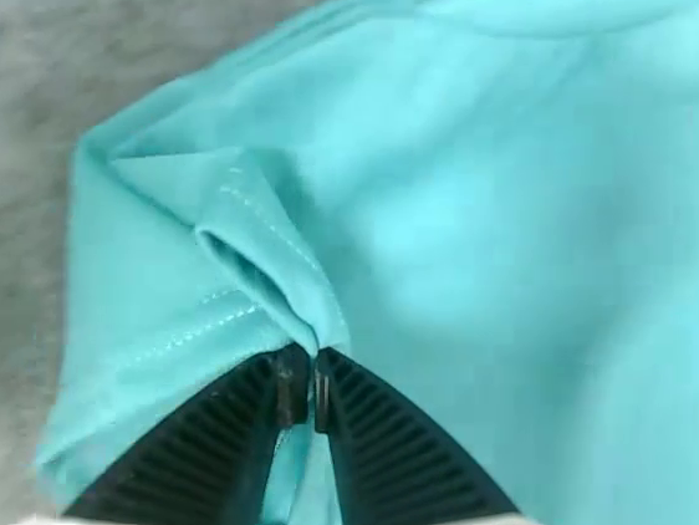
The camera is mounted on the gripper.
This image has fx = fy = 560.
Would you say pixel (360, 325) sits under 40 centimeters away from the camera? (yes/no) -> Yes
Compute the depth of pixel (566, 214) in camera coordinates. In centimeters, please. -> 15.4
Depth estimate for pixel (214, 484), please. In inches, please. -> 3.4
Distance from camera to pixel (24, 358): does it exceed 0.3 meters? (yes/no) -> No
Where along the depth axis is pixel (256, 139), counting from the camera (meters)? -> 0.139
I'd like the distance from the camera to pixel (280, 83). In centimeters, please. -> 13.3
